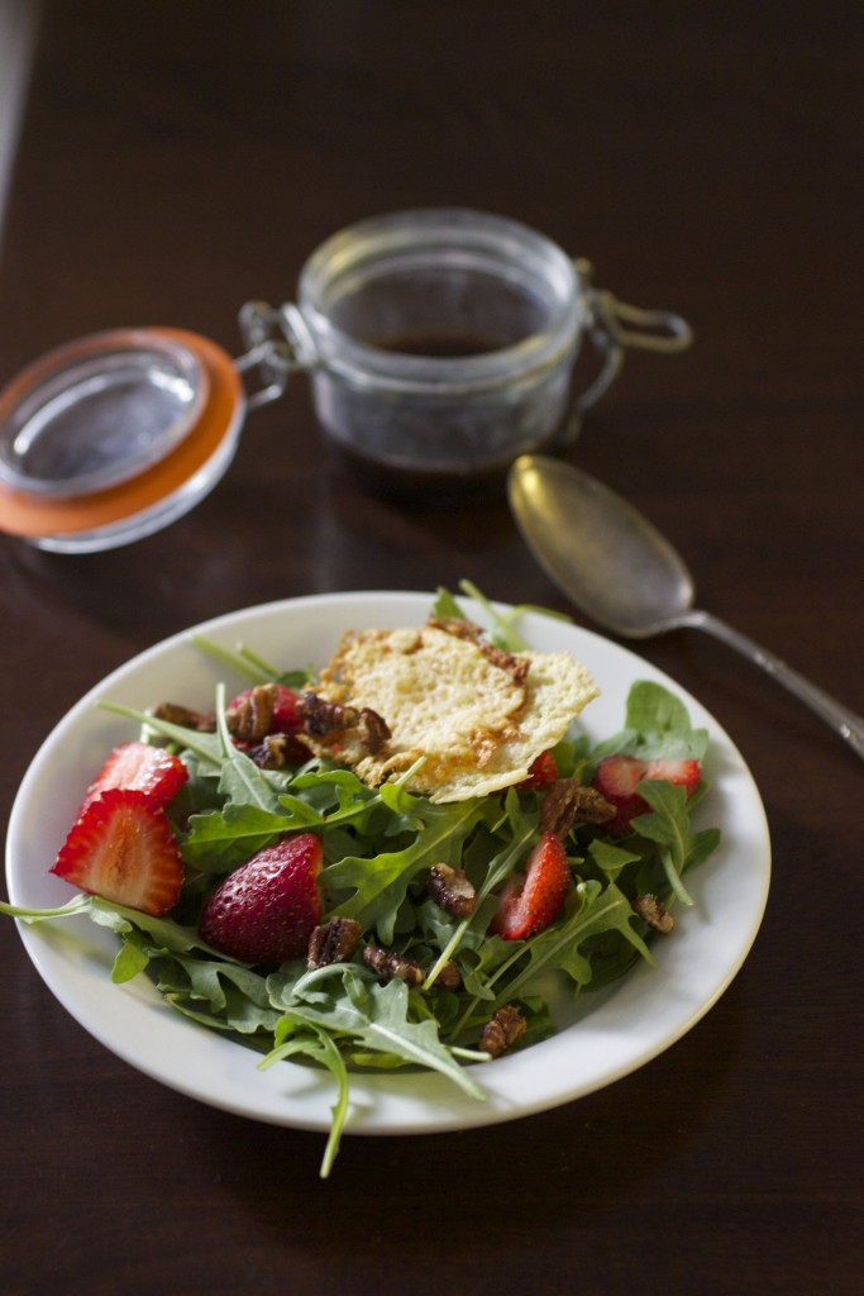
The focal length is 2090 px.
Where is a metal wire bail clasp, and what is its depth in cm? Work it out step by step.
Pixel: (621, 334)
Edge pixels: (573, 438), (634, 306)
Size in the image = sqrt((634 - 573)**2 + (438 - 306)**2) = 145 px
True size ~ 5.4 cm
Depth = focal length * true size / size in the image = 2090 * 5.4 / 145 = 77.8 cm
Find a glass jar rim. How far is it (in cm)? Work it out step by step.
Pixel: (428, 252)
Edge pixels: (299, 301), (581, 295)
Size in the image = sqrt((581 - 299)**2 + (301 - 295)**2) = 282 px
True size ~ 10.4 cm
Depth = focal length * true size / size in the image = 2090 * 10.4 / 282 = 77.1 cm
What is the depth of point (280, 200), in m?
0.918
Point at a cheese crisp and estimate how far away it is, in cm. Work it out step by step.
Pixel: (449, 708)
Edge pixels: (315, 695), (580, 710)
Size in the image = sqrt((580 - 315)**2 + (710 - 695)**2) = 265 px
True size ~ 7.6 cm
Depth = focal length * true size / size in the image = 2090 * 7.6 / 265 = 59.9 cm
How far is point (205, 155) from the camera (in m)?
0.951
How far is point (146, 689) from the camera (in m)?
0.624
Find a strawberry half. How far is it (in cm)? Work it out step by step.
Pixel: (267, 904)
Edge pixels: (224, 953), (320, 841)
Size in the image = sqrt((320 - 224)**2 + (953 - 841)**2) = 148 px
True size ~ 3.9 cm
Depth = focal length * true size / size in the image = 2090 * 3.9 / 148 = 55.1 cm
